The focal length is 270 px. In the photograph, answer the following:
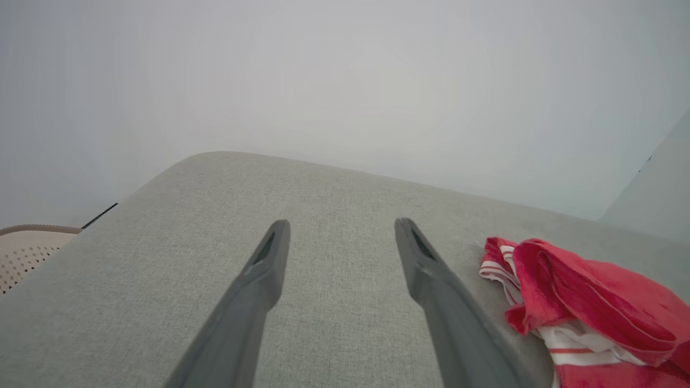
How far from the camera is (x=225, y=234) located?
283 mm

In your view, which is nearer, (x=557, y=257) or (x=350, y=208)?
(x=557, y=257)

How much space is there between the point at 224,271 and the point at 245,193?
12.9 centimetres

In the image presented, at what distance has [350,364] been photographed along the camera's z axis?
0.20 meters

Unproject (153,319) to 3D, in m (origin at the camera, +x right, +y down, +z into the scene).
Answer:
(-0.144, 0.105, 0.198)

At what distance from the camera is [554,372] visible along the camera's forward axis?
20.4cm

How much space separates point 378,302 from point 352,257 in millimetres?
56

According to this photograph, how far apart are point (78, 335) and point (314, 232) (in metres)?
0.21

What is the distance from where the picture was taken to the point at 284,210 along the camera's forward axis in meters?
0.33

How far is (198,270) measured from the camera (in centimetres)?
24.0

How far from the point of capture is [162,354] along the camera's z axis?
7.07 inches

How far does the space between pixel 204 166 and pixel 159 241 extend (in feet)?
0.53

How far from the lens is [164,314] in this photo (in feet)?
0.66

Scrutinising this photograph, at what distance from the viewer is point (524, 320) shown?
0.23 m

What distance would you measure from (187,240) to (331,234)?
0.15 m

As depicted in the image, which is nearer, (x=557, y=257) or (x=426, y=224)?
(x=557, y=257)

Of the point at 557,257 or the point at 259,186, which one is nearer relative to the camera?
the point at 557,257

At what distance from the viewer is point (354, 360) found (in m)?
0.20

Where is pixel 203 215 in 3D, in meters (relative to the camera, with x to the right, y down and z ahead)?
(-0.159, 0.037, 0.303)

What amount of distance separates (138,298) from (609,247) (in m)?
0.58

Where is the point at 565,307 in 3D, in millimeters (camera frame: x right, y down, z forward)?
(197, 109, 220)
